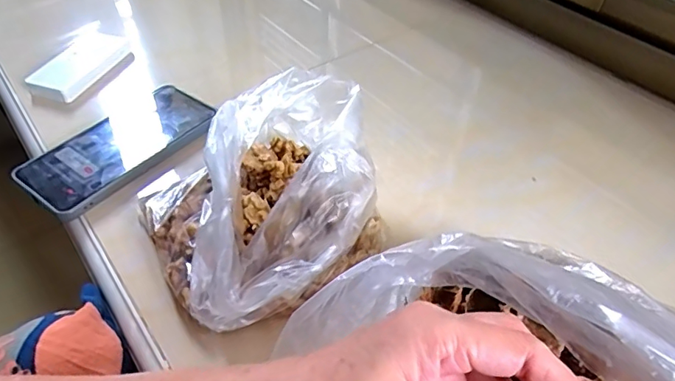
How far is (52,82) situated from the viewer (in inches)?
19.45

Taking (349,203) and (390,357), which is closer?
(390,357)

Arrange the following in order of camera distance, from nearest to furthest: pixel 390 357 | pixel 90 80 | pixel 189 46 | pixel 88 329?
pixel 390 357 < pixel 88 329 < pixel 90 80 < pixel 189 46

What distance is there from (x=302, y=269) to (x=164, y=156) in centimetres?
19.9

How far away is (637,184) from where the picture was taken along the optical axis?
0.41 m

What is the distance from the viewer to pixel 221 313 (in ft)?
0.95

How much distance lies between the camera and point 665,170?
0.43 metres

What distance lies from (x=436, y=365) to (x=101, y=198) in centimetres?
30.3

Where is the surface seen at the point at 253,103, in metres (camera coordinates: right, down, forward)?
(-0.058, -0.060, 0.336)

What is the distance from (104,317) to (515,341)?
266 millimetres

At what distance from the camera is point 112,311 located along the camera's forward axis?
33.2 cm

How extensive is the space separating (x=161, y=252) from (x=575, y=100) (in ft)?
1.45

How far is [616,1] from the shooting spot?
1.733ft

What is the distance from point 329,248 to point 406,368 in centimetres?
12.0

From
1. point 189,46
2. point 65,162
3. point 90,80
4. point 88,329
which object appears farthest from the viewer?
point 189,46

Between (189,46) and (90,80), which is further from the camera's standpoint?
(189,46)

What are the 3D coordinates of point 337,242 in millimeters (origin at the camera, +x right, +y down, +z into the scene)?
(0, 32, 298)

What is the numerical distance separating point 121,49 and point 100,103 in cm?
6.5

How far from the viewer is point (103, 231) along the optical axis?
1.220 feet

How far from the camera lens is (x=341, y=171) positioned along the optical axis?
0.33 meters

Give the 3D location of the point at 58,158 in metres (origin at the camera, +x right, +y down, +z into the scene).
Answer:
(-0.228, -0.026, 0.401)

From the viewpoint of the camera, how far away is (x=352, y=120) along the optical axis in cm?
36.1

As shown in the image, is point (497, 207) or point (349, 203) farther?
point (497, 207)
